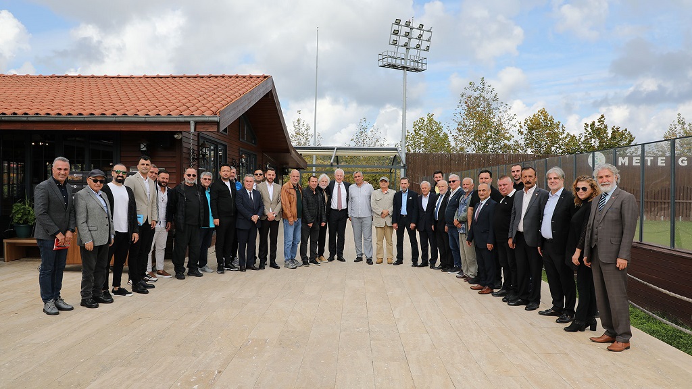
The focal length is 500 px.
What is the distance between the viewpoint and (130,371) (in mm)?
3670

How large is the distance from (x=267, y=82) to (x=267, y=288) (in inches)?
237

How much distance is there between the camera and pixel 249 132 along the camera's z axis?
1445cm

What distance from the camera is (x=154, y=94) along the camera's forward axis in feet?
33.9

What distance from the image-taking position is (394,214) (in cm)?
931

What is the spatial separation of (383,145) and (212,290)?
109 feet

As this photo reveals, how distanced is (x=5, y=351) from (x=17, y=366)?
0.46 m

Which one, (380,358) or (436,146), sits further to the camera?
(436,146)

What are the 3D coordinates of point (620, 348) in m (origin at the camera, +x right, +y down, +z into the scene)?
(2.34, 1.31, 4.28)

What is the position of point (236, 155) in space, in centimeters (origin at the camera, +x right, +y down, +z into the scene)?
(-288, -102, 1312)

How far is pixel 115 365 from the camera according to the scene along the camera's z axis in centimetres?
379

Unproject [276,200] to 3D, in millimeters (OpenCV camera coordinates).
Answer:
(-1201, 110, 8602)

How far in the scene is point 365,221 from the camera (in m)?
9.47

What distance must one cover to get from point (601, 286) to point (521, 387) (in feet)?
5.46

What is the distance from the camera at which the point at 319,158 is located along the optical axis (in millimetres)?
32781

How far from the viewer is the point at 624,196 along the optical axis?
430cm

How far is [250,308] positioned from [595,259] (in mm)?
3560

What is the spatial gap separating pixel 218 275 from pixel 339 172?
296cm

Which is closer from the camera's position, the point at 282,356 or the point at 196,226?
the point at 282,356

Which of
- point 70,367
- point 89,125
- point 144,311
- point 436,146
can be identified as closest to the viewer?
point 70,367

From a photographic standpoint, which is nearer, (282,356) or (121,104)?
(282,356)

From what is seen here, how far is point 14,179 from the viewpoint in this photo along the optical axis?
9.23 meters

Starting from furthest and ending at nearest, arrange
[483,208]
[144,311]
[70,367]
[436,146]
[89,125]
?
[436,146], [89,125], [483,208], [144,311], [70,367]
